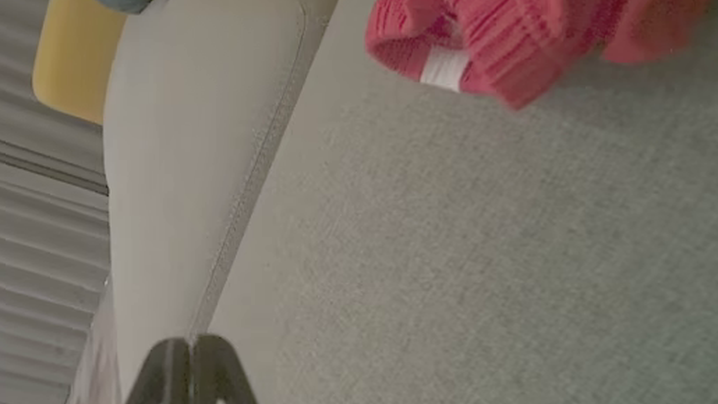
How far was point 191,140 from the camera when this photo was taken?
778 millimetres

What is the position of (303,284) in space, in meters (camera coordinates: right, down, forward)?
(-0.025, 0.038, 0.319)

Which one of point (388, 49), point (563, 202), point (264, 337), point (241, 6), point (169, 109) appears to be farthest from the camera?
point (169, 109)

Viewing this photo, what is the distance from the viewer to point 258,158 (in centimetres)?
64.5

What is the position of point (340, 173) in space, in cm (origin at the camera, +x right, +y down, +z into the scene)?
(-0.9, -1.3, 32.3)

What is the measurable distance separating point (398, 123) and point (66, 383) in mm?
4325

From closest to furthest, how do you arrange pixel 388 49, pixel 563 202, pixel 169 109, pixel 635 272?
pixel 635 272, pixel 563 202, pixel 388 49, pixel 169 109

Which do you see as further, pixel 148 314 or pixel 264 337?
pixel 148 314

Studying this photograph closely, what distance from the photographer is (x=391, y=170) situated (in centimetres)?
28.3

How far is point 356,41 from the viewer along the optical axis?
1.223ft

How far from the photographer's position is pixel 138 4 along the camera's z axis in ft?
6.28

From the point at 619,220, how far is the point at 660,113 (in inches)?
1.04

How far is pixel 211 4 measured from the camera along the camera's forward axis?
1.05 meters

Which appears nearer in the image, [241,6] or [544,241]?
[544,241]

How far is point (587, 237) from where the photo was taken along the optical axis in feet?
0.63

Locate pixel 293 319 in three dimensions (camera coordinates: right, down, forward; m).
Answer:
(-0.029, 0.054, 0.318)

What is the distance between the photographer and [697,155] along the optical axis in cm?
17.5

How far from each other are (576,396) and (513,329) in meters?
0.03

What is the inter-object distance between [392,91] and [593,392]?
16.7cm

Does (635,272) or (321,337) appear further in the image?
(321,337)

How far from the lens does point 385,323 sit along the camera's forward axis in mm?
250

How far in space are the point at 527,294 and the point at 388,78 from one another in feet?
0.47

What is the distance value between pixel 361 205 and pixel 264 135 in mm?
369
